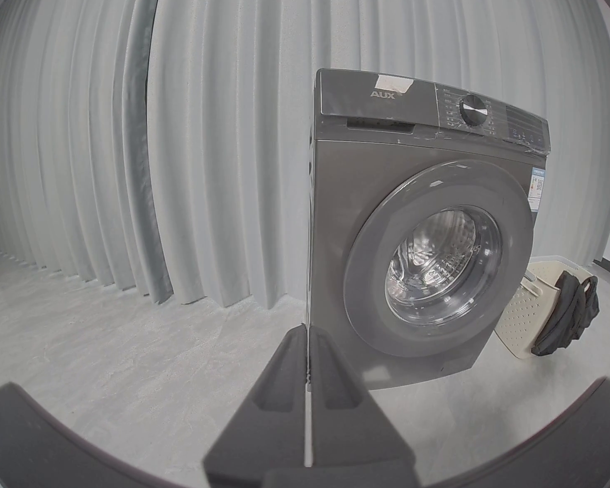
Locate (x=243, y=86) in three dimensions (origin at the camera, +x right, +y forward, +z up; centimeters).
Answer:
(-22.6, 63.7, 56.3)

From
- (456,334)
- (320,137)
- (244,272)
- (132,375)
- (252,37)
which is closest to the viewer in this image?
(320,137)

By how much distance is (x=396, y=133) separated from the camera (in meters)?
0.321

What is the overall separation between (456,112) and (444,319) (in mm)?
483

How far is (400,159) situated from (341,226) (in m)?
0.163

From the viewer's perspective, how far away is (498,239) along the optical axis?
408 mm

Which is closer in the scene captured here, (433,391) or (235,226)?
(433,391)

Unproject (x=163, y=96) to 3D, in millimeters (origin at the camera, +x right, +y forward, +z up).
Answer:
(-550, 611, 551)

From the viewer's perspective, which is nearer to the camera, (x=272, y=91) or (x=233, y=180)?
(x=272, y=91)

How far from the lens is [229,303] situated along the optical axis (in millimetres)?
1003

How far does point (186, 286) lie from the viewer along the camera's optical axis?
0.951 m

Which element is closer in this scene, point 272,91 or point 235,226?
point 272,91

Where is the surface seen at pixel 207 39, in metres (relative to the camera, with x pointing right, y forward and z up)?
(-0.360, 0.528, 0.732)

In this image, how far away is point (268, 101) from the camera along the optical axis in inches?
26.79

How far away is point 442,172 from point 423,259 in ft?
0.830

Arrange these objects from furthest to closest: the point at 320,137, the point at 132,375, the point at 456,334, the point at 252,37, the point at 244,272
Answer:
the point at 244,272 → the point at 132,375 → the point at 252,37 → the point at 456,334 → the point at 320,137

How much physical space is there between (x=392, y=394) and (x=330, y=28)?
4.422 feet

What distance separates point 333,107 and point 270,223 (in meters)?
0.613

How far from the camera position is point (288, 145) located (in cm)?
77.5

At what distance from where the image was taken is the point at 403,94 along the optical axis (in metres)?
0.294

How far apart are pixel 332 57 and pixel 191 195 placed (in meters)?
0.806

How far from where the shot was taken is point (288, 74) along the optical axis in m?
0.663

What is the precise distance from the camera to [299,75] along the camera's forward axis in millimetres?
650
